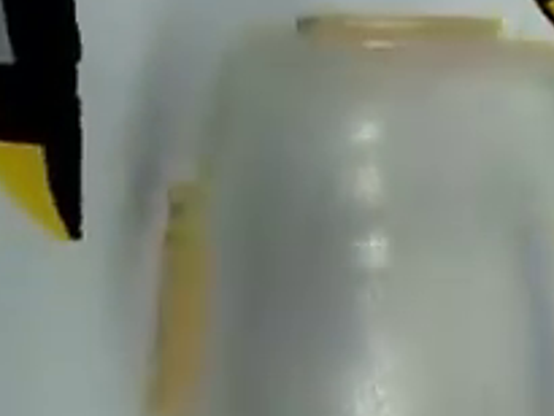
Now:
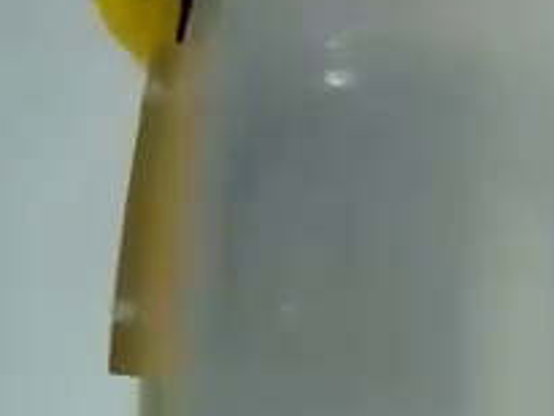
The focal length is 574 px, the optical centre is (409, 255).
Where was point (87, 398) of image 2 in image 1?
[393, 281]
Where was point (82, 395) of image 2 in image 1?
[388, 280]
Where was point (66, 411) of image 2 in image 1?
[374, 296]
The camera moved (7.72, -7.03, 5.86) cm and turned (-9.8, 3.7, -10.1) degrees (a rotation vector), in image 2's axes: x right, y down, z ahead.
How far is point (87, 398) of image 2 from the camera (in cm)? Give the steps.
Match in image 1: (393, 281)
Lens distortion: too large to triangulate
Depth ≈ 14.6 cm
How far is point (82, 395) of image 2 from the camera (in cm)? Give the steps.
Match in image 1: (388, 280)
Lens distortion: too large to triangulate
Depth ≈ 14.6 cm
